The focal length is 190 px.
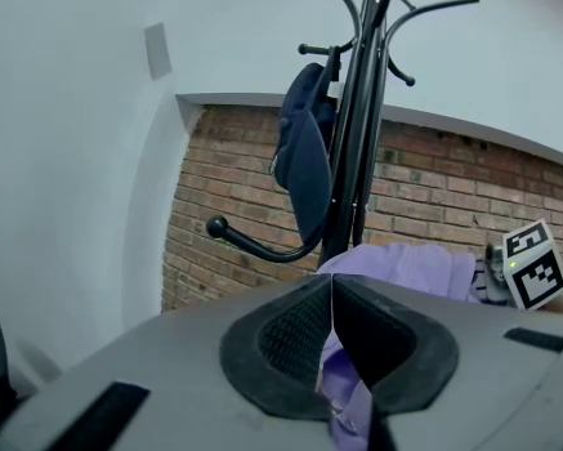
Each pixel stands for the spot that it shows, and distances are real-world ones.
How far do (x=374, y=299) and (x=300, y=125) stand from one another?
0.617 feet

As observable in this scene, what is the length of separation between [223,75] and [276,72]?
0.222 metres

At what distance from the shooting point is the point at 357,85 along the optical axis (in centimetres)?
19.3

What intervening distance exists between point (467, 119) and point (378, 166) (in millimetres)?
324

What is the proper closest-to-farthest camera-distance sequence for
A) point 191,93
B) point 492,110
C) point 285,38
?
1. point 492,110
2. point 285,38
3. point 191,93

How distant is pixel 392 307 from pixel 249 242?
0.147 m

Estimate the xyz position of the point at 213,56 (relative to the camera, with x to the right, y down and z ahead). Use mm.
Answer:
(-324, -670, 619)

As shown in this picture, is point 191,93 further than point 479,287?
Yes

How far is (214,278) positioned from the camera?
2.564 feet

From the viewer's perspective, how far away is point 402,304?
6.9 centimetres

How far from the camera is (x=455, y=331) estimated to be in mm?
47

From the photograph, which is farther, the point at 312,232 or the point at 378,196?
the point at 378,196

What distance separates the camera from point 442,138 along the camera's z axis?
1.567ft

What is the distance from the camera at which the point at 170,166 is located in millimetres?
796

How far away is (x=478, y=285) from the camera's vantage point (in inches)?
6.69

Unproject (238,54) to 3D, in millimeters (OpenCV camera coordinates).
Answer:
(-200, -634, 579)

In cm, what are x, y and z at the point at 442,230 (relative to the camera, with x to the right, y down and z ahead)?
(51.1, 3.9, 50.1)

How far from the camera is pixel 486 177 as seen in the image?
1.405 ft

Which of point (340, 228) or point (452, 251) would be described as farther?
point (452, 251)

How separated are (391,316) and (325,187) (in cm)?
13.2

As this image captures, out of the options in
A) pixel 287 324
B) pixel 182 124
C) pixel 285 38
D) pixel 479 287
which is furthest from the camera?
pixel 182 124

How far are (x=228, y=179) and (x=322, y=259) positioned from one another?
618mm

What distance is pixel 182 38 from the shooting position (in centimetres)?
58.0
